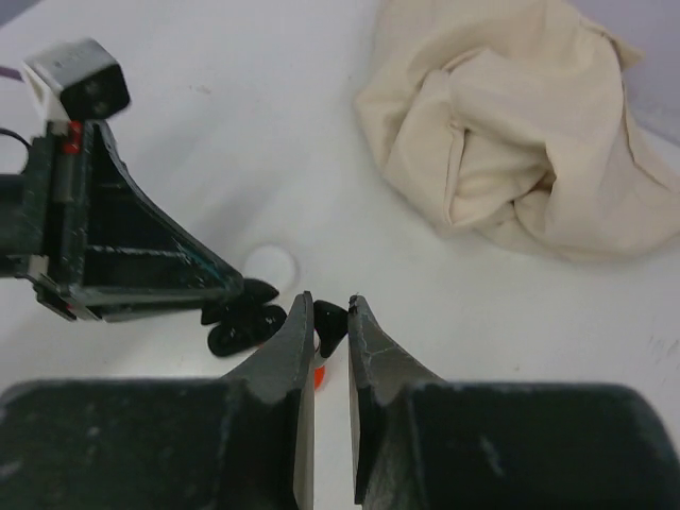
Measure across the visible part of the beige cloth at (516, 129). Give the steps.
True size ≈ 28.9 cm
Edges: (363, 129), (639, 129)
Apparent size = 639 − 363 = 276 px
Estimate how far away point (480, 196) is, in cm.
36.1
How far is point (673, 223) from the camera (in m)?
0.376
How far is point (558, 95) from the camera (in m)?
0.369
